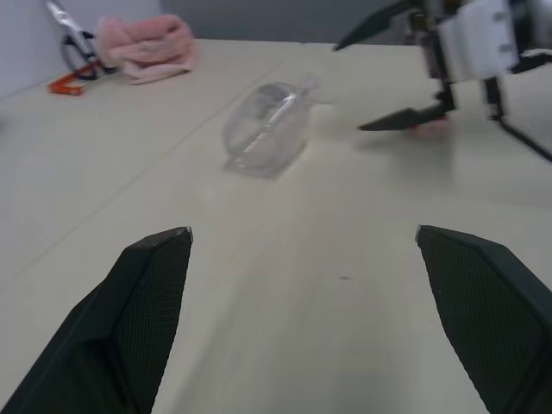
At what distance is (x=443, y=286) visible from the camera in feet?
0.288

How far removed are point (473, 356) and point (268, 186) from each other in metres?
0.239

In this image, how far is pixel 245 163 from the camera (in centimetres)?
30.3

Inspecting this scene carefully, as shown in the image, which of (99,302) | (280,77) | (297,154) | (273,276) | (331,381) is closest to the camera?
(99,302)

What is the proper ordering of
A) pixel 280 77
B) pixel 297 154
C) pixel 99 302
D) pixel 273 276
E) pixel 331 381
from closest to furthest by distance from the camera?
pixel 99 302 < pixel 331 381 < pixel 273 276 < pixel 297 154 < pixel 280 77

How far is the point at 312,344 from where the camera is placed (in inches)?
7.35

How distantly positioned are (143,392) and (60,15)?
689 mm

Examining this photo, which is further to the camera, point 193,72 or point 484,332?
point 193,72

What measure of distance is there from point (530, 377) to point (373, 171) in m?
0.259

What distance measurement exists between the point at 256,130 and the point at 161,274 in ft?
0.727

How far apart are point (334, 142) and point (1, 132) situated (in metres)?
0.419

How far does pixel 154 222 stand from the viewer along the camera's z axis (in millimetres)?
276

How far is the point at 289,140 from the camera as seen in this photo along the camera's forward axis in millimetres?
308

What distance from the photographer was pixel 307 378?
0.568 feet

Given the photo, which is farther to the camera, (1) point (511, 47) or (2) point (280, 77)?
(2) point (280, 77)

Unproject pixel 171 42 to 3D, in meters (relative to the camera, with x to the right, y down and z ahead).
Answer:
(-0.160, -0.256, 0.510)

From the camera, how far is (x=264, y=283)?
0.724ft

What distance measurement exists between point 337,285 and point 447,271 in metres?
0.133

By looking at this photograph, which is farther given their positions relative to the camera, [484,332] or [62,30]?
[62,30]

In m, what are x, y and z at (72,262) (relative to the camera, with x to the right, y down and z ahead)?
(-0.149, 0.038, 0.246)

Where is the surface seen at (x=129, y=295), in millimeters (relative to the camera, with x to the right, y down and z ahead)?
(-28, 16, 63)

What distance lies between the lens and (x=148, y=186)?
0.314 m

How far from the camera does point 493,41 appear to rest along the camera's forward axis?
20.3cm
